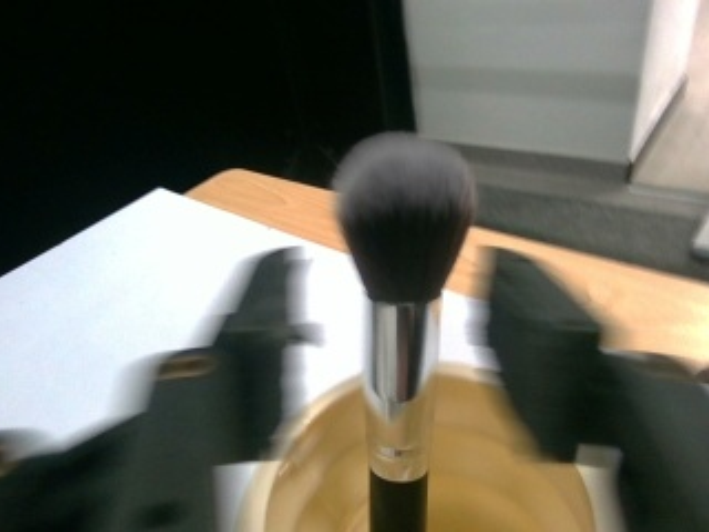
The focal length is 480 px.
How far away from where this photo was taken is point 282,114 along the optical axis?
138.2cm

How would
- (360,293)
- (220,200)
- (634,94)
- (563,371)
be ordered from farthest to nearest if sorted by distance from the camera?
1. (634,94)
2. (220,200)
3. (360,293)
4. (563,371)

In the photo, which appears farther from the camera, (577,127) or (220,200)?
(577,127)

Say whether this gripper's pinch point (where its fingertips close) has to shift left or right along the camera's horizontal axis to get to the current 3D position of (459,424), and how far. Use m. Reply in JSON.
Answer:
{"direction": "right", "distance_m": 0.027}

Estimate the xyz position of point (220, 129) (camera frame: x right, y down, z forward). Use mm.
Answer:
(-336, -342, 1199)

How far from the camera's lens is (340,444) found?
0.154 metres

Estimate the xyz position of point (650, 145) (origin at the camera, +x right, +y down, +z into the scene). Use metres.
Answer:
(0.986, -0.403, 1.616)

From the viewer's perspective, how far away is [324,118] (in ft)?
4.677

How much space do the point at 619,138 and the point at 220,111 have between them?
114.7cm

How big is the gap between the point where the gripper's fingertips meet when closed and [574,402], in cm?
5.0

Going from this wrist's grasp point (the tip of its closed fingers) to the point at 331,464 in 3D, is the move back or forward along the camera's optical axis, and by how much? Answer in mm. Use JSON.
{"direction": "forward", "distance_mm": 42}

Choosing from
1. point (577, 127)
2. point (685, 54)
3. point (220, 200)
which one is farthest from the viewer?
point (685, 54)

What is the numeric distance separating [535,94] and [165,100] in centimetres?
110.6

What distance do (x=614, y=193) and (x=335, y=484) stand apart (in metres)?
1.552

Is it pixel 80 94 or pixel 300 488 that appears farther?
pixel 80 94

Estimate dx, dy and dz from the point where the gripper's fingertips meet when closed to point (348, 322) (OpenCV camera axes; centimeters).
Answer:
(-1.0, 3.1, 20.3)

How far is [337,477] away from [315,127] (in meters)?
1.406

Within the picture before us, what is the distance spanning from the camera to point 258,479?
0.126 m

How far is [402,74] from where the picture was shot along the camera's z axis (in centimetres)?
172.9

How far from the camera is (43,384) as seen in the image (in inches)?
12.57

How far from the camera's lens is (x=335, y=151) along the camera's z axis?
4.850 ft

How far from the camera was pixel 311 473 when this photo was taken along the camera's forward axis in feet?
0.489

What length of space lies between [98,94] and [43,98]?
105mm

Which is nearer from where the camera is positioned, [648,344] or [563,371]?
[563,371]

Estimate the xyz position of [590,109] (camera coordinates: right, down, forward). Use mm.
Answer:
(703, -466, 1443)

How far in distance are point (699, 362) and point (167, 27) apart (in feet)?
3.635

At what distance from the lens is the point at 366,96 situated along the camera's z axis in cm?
131.5
